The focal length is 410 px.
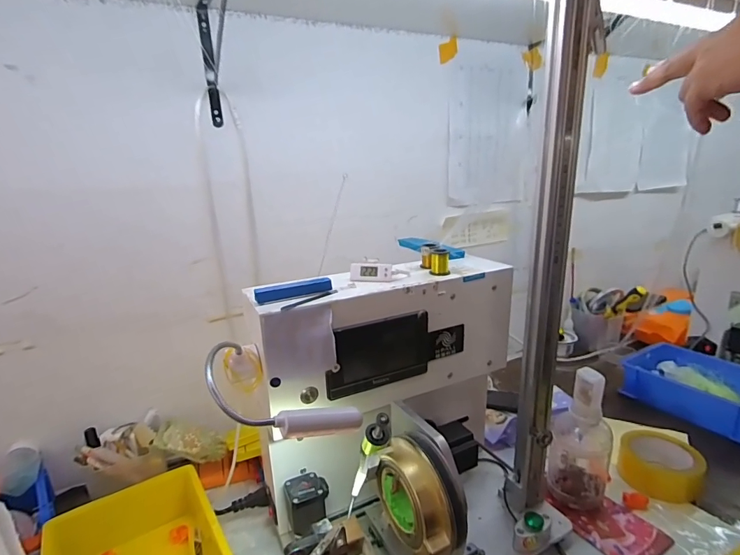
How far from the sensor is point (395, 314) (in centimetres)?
48.0

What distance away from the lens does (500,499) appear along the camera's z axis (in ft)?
1.89

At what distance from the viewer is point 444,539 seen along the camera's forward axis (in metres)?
0.38

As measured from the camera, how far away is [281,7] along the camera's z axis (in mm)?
644

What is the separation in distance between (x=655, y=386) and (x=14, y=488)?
3.546 feet

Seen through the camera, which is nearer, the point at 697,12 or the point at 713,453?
the point at 697,12

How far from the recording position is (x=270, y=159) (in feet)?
2.28

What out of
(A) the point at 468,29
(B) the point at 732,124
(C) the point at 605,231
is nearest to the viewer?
(A) the point at 468,29

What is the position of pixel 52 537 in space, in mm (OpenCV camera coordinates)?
(-393, 322, 485)

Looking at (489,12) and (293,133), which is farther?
(489,12)

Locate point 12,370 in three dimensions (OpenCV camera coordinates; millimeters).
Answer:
(-517, 134, 575)

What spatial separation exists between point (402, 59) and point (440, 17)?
0.10 m

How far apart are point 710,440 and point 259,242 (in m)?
0.83

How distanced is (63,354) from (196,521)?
332mm

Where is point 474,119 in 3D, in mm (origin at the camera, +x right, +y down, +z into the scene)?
(210, -317, 843)

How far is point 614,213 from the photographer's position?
1.03 meters

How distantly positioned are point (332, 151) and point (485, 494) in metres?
0.62

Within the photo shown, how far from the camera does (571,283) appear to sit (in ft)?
3.51

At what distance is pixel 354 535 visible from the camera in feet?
1.59

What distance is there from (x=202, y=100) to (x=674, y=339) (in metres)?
1.11

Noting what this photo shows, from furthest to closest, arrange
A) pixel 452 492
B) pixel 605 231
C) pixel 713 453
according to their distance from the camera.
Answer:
pixel 605 231, pixel 713 453, pixel 452 492

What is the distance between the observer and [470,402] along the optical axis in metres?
0.65

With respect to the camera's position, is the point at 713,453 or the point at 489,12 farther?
the point at 489,12
